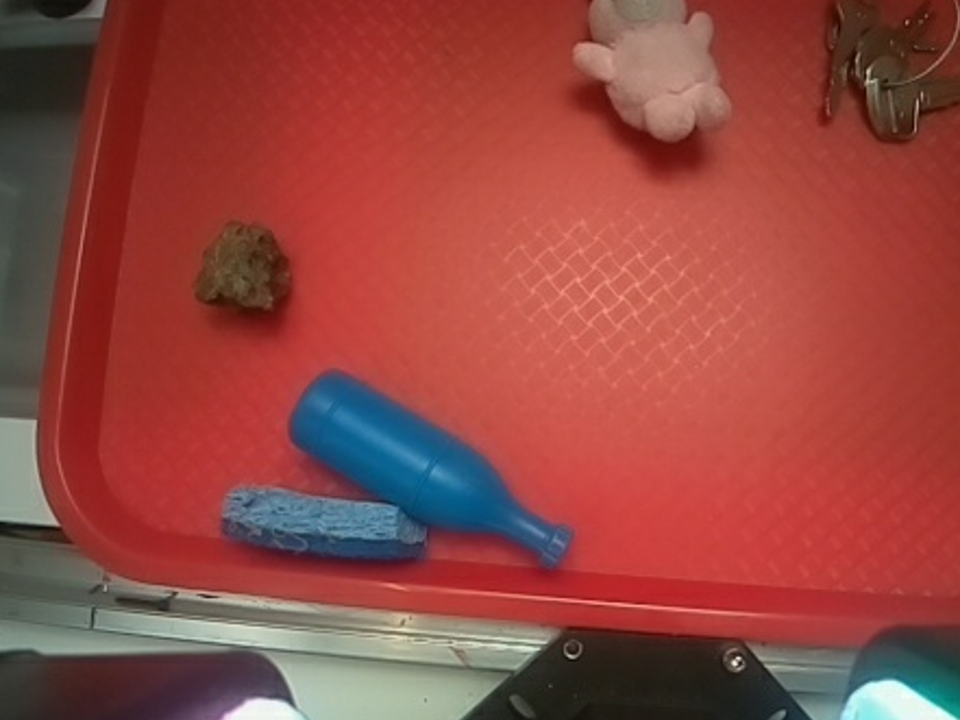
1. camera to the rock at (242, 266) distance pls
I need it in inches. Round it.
Approximately 11 inches.
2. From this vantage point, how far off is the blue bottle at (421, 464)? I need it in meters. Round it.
Depth: 0.27 meters.
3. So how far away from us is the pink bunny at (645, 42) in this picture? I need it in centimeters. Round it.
Its depth is about 28 centimeters.
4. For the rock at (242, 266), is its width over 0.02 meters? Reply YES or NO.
YES.
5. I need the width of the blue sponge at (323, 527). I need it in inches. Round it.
1 inch or so.
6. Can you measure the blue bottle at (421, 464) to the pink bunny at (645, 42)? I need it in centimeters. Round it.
Approximately 19 centimeters.
